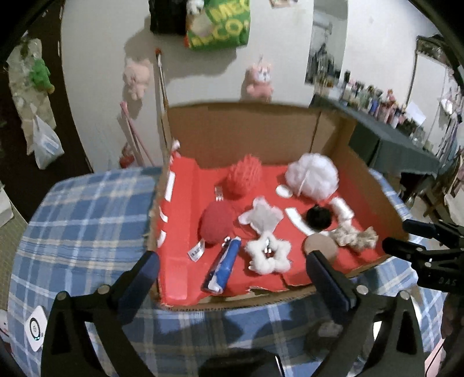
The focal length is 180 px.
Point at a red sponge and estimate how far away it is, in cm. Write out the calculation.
Location: (216, 227)
Endpoints: (200, 222), (233, 222)
Span in pixels = 233 - 200 = 33 px
Physical span ≈ 4.3 cm
Depth = focal length * physical span / span in pixels = 180 * 4.3 / 33 = 23.5 cm
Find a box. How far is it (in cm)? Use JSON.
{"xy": [215, 134], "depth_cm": 30.0}
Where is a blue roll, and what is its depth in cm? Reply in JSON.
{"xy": [218, 276], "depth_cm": 18.3}
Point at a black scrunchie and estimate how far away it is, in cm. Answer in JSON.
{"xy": [318, 216], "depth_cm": 24.2}
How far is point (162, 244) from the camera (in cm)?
19.9
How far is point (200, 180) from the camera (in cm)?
32.3
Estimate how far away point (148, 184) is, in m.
0.320
